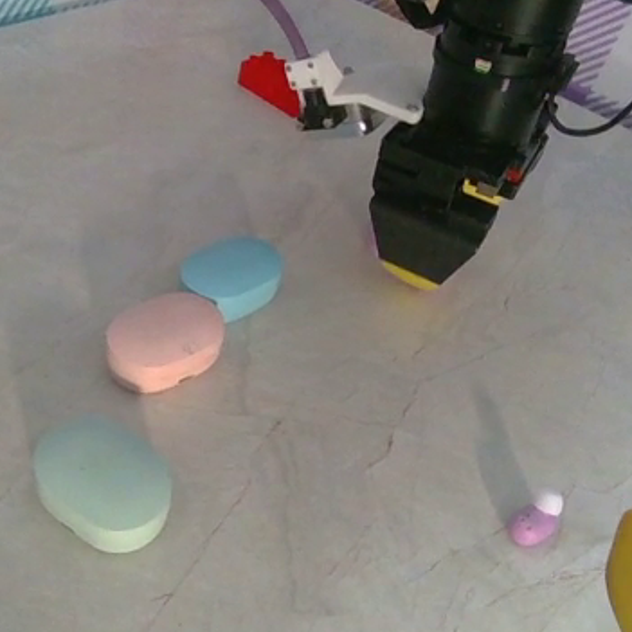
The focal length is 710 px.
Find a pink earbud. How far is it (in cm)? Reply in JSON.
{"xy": [533, 521], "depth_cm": 30.0}
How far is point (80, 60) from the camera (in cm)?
56.8
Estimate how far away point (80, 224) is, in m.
0.42
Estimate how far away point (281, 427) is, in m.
0.33
